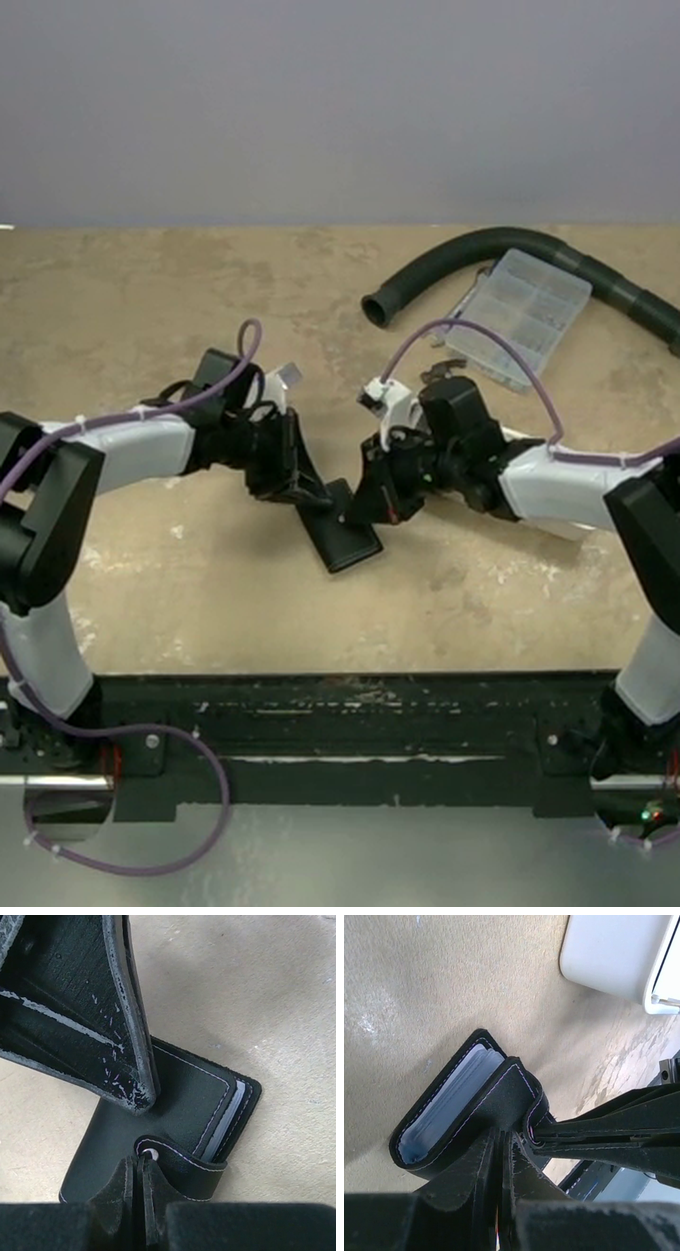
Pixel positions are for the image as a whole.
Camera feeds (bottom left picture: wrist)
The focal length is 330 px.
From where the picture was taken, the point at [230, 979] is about 18 cm away.
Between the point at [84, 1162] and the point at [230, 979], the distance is 13 cm.
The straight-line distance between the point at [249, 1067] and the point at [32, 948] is 11 cm.
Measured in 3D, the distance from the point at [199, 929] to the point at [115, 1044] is 10 cm.
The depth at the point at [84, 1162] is 18 cm.
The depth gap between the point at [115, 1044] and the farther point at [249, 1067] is 4 cm.
